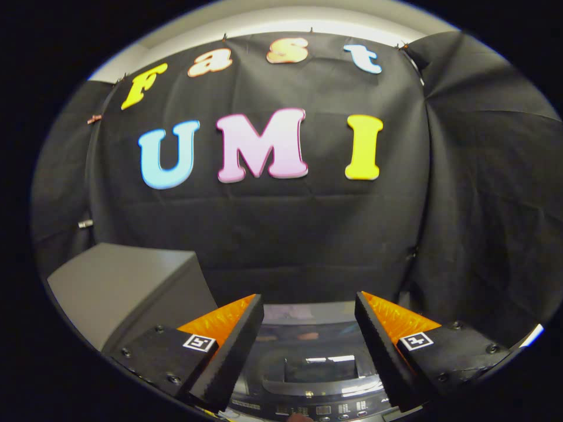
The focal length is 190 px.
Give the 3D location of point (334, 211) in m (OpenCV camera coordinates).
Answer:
(0.191, 0.001, 0.663)

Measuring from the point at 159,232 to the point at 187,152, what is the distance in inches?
16.72

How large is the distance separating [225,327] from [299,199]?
0.601 m

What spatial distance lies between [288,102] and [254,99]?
0.429 ft

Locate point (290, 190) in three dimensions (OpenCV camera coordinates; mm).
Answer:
(29, -82, 663)

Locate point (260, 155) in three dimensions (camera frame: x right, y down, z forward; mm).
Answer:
(-80, -224, 637)

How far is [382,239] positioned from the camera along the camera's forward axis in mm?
661

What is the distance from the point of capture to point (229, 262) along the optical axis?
74.0cm

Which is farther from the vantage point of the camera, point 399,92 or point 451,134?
point 399,92

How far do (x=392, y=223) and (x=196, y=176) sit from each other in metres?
0.790

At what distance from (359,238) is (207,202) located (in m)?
0.609

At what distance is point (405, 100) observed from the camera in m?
0.495

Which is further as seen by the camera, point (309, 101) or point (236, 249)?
point (236, 249)

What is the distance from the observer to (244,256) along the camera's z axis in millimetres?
729

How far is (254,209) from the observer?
0.687m

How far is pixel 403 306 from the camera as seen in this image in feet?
2.157

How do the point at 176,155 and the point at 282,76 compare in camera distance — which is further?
the point at 176,155

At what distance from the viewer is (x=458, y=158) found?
1.308ft

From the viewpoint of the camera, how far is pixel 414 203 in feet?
1.979

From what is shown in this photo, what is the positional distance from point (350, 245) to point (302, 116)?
58.0cm

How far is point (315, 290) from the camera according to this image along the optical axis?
0.736 meters
